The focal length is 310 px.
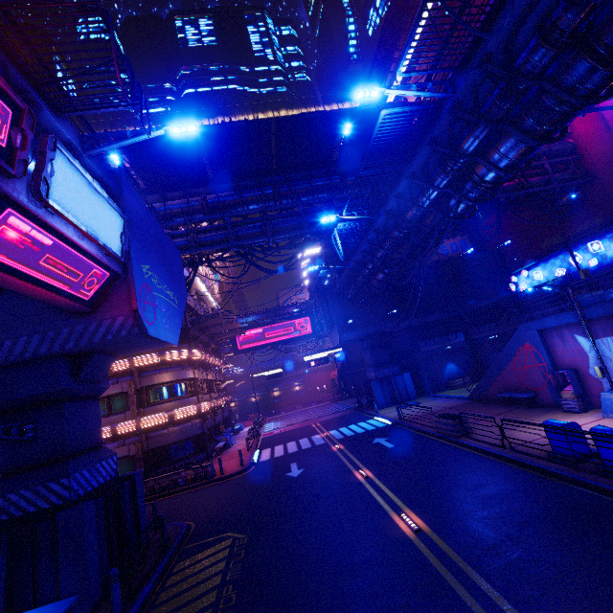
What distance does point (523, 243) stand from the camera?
3181cm

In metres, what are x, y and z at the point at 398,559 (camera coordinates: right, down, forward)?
(2.32, 6.37, 7.70)

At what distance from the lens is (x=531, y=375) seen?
17609 millimetres

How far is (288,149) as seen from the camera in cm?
2009

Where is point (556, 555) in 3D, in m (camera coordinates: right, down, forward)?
(5.37, 5.35, 6.59)

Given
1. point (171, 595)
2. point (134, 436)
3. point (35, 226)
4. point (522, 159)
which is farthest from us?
point (134, 436)

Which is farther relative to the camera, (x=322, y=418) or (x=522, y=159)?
(x=322, y=418)

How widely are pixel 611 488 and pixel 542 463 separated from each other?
8.07ft

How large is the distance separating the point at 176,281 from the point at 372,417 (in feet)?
68.5

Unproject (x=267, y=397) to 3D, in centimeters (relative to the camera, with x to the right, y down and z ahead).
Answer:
(-888, 2071, 7012)

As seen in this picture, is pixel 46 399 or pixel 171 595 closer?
pixel 171 595

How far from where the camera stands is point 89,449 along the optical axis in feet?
36.7

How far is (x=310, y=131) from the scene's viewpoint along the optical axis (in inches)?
750

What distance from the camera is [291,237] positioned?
842 inches

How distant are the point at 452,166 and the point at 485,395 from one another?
16.8 m

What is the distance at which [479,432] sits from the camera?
1539 centimetres

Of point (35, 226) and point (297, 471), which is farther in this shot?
point (297, 471)

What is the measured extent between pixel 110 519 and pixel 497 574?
1123 cm

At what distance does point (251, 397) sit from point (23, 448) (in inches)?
2470

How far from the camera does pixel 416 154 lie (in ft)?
41.3

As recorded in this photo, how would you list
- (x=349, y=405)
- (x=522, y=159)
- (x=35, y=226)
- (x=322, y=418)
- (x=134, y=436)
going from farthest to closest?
1. (x=349, y=405)
2. (x=322, y=418)
3. (x=134, y=436)
4. (x=522, y=159)
5. (x=35, y=226)

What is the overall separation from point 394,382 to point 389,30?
4631 centimetres

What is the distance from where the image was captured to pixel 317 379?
236 feet
